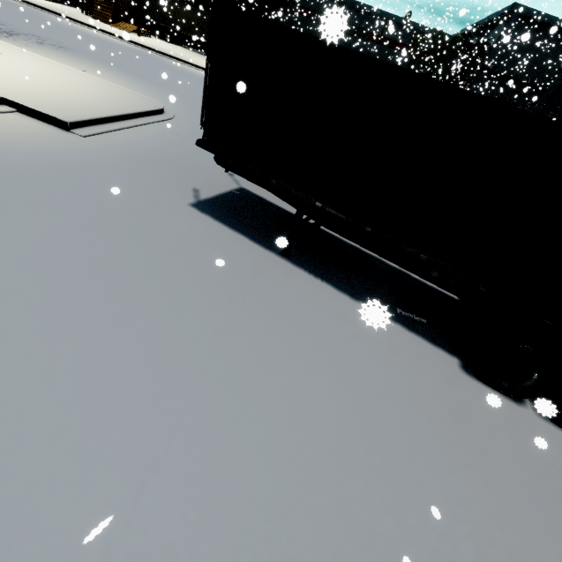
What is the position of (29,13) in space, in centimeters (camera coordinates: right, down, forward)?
(-1904, -2024, 2137)

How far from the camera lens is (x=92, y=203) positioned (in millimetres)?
5640

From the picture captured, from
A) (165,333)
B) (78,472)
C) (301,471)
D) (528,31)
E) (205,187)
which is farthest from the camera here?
(528,31)

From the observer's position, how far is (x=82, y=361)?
130 inches

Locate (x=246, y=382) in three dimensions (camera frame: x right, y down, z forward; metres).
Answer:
(-0.45, 1.32, 3.67)

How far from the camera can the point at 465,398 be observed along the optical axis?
178 inches

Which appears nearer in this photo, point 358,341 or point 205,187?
point 358,341

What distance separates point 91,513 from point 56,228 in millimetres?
4386

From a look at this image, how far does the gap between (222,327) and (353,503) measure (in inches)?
104

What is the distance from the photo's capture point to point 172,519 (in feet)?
8.19

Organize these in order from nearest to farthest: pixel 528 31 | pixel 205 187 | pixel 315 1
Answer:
pixel 205 187, pixel 528 31, pixel 315 1

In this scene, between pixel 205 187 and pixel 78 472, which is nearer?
pixel 78 472

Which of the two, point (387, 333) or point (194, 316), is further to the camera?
point (387, 333)

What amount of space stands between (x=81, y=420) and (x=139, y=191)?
5153 mm

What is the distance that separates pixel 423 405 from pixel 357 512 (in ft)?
6.23

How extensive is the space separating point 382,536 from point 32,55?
18.8m

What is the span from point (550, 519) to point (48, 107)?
44.1 ft

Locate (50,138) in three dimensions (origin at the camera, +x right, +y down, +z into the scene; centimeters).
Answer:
(-591, -367, 725)

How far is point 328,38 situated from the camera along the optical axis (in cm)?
169

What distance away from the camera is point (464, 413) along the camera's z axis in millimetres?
4280

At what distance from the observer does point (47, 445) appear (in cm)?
263

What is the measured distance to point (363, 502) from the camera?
300cm

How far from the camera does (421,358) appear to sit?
16.2 feet
